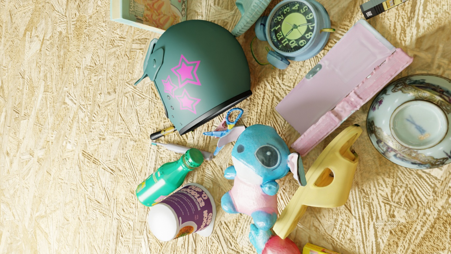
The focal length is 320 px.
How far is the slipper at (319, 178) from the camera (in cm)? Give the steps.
Edge pixels: (355, 124), (283, 238)
Actual span across the view: about 24.4 cm
Span in the image = sqrt((355 - 283)^2 + (238 - 124)^2) = 135 px
Distance from the camera = focal length * actual span / span in the image = 320 * 24.4 / 135 = 57.8 cm
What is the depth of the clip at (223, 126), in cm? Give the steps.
Edge pixels: (214, 137), (234, 124)
Actual span across the view: about 5.3 cm
Span in the image = sqrt((234 - 214)^2 + (137 - 124)^2) = 24 px
Distance from the camera = focal length * actual span / span in the image = 320 * 5.3 / 24 = 70.7 cm
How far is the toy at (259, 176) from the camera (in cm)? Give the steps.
Edge pixels: (261, 124), (261, 230)
Actual span across the view: about 19.8 cm
Span in the image = 230 - 124 = 106 px
Distance from the camera = focal length * actual span / span in the image = 320 * 19.8 / 106 = 59.8 cm
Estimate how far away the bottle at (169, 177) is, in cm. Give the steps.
Edge pixels: (138, 200), (201, 152)
Actual span across the view: about 19.0 cm
Span in the image = sqrt((201 - 138)^2 + (200 - 152)^2) = 79 px
Distance from the camera = focal length * actual span / span in the image = 320 * 19.0 / 79 = 77.0 cm
